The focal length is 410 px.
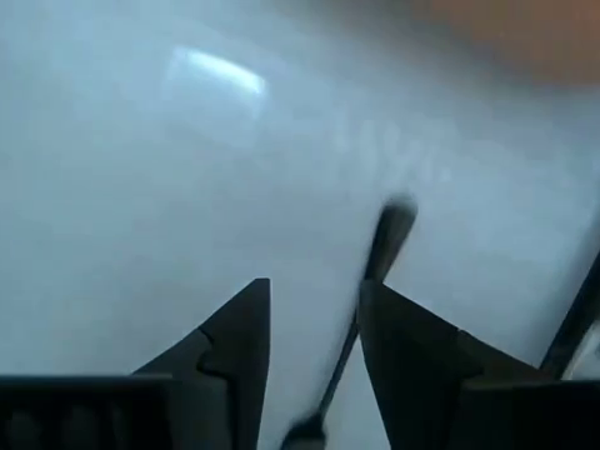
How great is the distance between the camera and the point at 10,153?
19.9 centimetres

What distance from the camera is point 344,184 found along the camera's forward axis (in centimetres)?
19.0

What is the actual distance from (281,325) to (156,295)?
75mm

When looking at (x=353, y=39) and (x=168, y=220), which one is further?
(x=168, y=220)

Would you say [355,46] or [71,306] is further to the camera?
[71,306]

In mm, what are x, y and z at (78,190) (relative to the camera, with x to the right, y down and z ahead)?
(-119, -18, 207)

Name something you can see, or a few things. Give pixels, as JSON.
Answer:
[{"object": "black fork", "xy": [373, 275]}]

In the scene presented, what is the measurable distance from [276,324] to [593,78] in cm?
19.1

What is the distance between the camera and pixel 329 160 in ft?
0.618

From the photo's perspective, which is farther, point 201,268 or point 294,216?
point 201,268

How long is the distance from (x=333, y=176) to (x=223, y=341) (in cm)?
13.2

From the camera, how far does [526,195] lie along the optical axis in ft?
0.665

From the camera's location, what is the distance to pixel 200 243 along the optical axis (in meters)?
0.214

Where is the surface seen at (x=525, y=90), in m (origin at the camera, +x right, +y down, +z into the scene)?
(0.106, -0.063, 0.196)

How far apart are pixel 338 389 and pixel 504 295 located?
9.6cm

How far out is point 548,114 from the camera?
0.652 ft

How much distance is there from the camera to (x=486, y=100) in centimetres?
19.4

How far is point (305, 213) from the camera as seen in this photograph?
191mm
